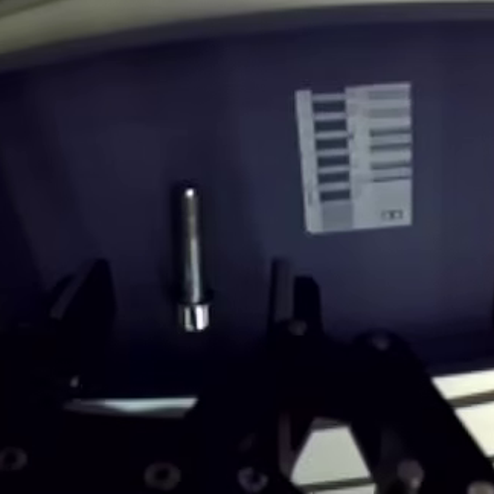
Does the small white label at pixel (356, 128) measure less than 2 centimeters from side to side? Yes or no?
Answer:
No.
